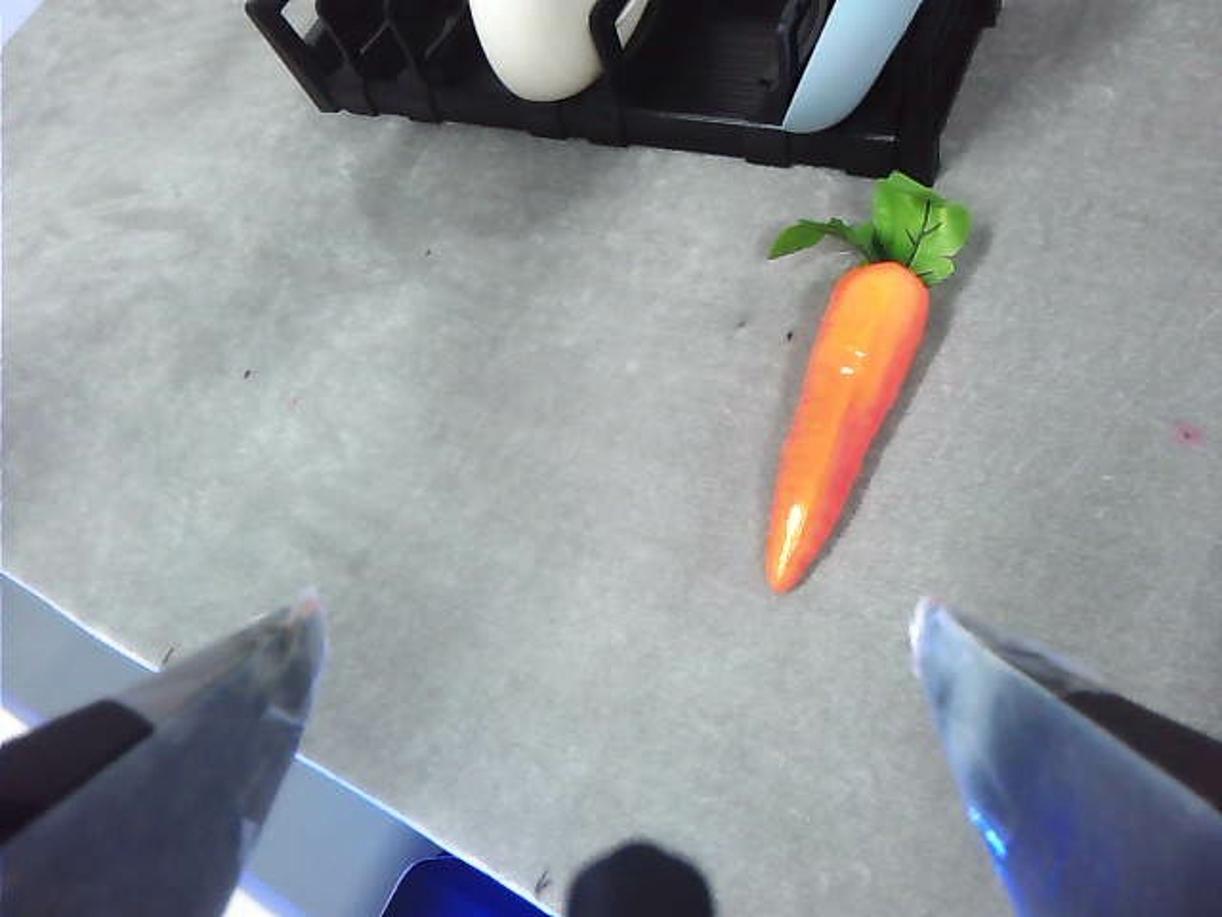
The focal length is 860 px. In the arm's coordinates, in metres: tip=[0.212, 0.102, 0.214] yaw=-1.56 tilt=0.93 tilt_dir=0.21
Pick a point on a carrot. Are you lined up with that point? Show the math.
Carrot: pixel (850, 409)
Spot straight below the gripper: (767, 816)
Gap right in the picture: about 0.048 m
Gap up in the picture: about 0.144 m
Picture right, in the arm's axes = (cos(yaw), sin(yaw)) = (cos(-1.56), sin(-1.56)) = (0.011, -1.000)
Picture up, in the arm's axes = (-sin(yaw), cos(yaw)) = (1.000, 0.011)
Move = gap right * picture right + gap up * picture up = 0.048 * (0.011, -1.000) + 0.144 * (1.000, 0.011) = (0.145, -0.046) m
Target = tip + move = (0.212, 0.102) + (0.145, -0.046) = (0.357, 0.056) m
Length of the move = sqrt(0.145^2 + (-0.046)^2) = 0.152 m
Lined up (within 0.02 m)? 0.152 >= 0.02, so no
